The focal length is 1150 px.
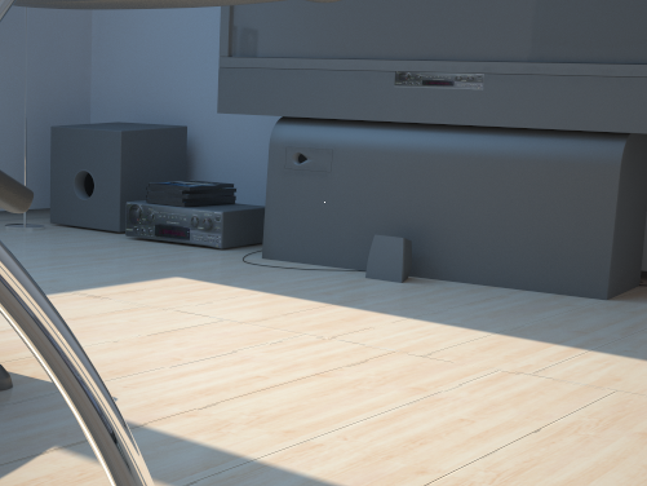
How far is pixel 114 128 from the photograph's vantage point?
461cm

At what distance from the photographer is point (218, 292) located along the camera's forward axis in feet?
10.6

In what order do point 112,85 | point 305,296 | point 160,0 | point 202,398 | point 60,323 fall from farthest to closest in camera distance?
point 112,85, point 305,296, point 202,398, point 160,0, point 60,323

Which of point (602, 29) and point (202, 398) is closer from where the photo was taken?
point (202, 398)

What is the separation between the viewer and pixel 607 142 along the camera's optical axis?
345 cm

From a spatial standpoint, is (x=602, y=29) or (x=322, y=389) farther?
(x=602, y=29)

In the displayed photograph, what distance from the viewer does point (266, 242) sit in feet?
13.1

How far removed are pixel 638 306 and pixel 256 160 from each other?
1.89m

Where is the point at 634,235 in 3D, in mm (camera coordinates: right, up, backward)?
(979, 20, -3650)

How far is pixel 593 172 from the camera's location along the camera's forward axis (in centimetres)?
345

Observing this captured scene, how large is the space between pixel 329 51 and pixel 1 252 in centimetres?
319

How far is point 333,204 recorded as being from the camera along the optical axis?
3.87 metres

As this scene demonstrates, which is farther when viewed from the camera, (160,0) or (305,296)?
(305,296)

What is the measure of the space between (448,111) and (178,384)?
1.82 metres

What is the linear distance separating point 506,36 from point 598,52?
291mm

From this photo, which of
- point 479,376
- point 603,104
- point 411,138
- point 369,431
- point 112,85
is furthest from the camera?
point 112,85

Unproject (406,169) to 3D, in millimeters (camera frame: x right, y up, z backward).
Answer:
(266, 235, -3735)

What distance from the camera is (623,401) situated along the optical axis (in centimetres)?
219

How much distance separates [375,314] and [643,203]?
1180 mm

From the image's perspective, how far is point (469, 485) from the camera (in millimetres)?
1634

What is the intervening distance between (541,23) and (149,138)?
5.80ft

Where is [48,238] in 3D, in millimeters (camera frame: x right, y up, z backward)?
(-1039, 17, -4298)

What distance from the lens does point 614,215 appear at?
342cm
